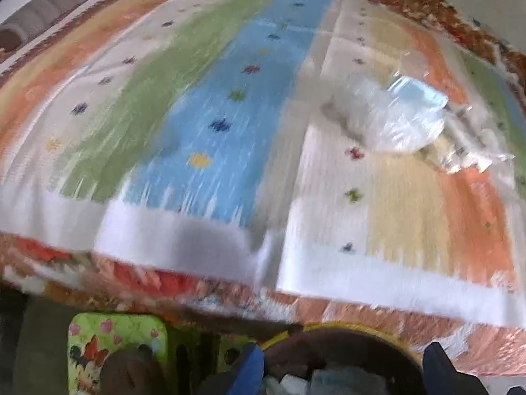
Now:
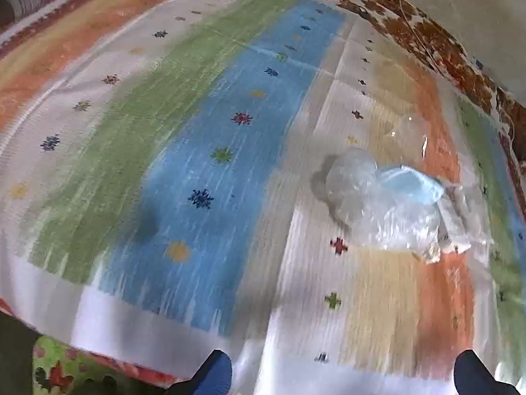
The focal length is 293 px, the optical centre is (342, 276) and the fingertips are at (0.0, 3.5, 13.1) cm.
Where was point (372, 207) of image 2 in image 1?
[377, 106]
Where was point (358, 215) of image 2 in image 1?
[366, 118]
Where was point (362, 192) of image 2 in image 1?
[366, 98]
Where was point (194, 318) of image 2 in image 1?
[215, 211]
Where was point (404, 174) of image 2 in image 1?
[406, 86]
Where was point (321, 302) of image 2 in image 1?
[342, 196]
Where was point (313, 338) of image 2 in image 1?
[336, 229]
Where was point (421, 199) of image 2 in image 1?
[425, 103]
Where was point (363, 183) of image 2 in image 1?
[366, 92]
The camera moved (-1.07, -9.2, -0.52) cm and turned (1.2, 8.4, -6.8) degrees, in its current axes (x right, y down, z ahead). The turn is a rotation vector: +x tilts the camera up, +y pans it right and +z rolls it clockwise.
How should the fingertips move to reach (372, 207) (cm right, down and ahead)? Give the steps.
In image 1: (377, 106)
Lens distortion: too large to triangulate
Depth ≈ 25.5 cm
Right of the camera = (x − centre x) × depth / focal length = (372 − 342) × 25.5 / 293 = 2.6 cm
Down from the camera = (y − centre y) × depth / focal length = (207 − 276) × 25.5 / 293 = -6.0 cm
From the fingertips = (right, down, depth) − fingertips = (2.6, -6.0, 25.5) − (0.0, 3.5, 13.1) = (2.6, -9.5, 12.4) cm
Between the fingers? no
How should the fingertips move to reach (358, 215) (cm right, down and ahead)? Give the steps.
In image 1: (366, 118)
Lens distortion: too large to triangulate
Depth ≈ 26.5 cm
Right of the camera = (x − centre x) × depth / focal length = (358 − 342) × 26.5 / 293 = 1.4 cm
Down from the camera = (y − centre y) × depth / focal length = (215 − 276) × 26.5 / 293 = -5.5 cm
From the fingertips = (right, down, depth) − fingertips = (1.4, -5.5, 26.5) − (0.0, 3.5, 13.1) = (1.4, -9.0, 13.4) cm
Between the fingers? no
